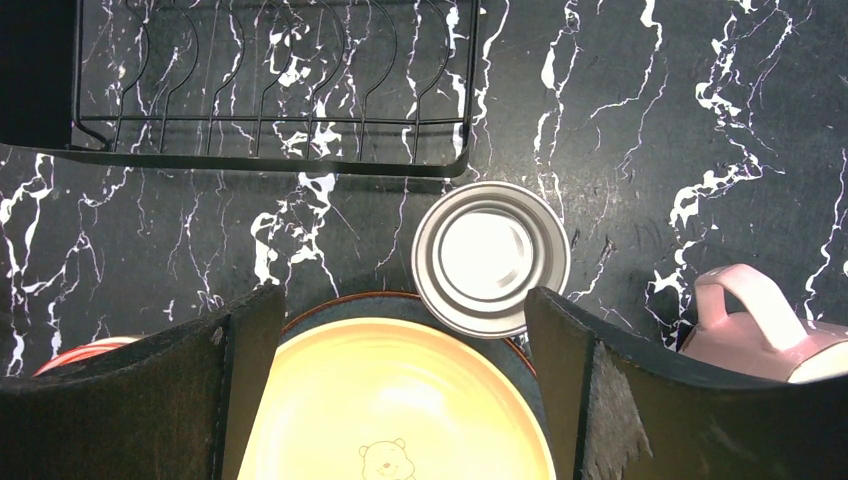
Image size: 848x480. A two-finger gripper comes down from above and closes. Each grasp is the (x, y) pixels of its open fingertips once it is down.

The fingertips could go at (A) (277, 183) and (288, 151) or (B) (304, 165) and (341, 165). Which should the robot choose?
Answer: A

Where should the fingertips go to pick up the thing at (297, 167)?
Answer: [[322, 145], [324, 184]]

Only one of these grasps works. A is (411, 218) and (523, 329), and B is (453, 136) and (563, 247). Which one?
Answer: A

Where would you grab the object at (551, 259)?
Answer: [[422, 212], [544, 299]]

